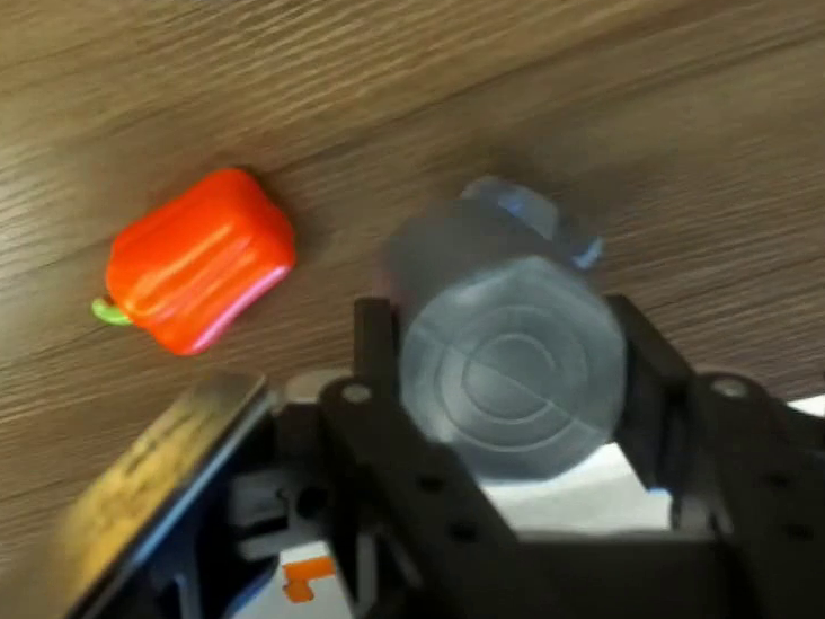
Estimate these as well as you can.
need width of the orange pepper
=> approximately 0.061 m
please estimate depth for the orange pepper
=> approximately 0.255 m
